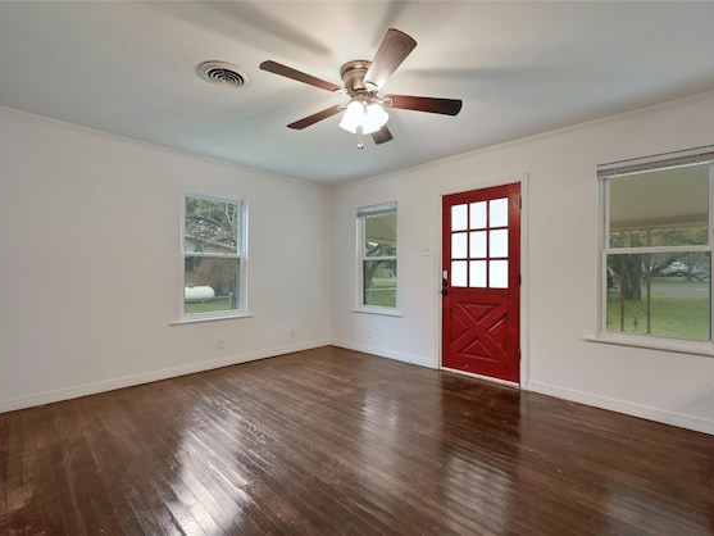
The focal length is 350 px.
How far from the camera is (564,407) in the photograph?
10.0ft

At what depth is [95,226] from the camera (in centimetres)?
359

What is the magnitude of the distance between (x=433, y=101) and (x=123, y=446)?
10.1ft

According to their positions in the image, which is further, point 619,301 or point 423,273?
point 423,273

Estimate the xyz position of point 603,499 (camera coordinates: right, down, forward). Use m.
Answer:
(1.32, 1.24, 1.80)

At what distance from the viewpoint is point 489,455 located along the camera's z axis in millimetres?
2266

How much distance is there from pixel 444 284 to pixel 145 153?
362 cm

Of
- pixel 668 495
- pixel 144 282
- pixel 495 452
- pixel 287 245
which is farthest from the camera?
pixel 287 245

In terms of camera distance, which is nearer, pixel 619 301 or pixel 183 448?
pixel 183 448

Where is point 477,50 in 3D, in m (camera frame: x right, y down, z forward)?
(0.74, -1.33, 2.11)

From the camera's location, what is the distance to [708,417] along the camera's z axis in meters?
2.49

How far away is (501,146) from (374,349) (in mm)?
3106

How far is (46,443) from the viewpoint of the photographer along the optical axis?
259 cm

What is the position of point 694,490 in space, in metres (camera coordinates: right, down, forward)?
(1.89, 1.24, 1.85)

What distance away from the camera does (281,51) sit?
223 cm

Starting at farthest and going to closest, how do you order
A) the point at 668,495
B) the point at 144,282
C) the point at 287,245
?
the point at 287,245 > the point at 144,282 > the point at 668,495

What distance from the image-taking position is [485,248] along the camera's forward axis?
12.8 feet

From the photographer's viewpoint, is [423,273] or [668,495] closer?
[668,495]

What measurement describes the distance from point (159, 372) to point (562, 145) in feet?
15.7

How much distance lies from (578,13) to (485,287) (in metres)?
2.63

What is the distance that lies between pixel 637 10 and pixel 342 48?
5.22ft

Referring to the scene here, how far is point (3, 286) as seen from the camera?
10.3ft

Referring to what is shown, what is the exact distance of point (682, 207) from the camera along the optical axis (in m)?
2.72
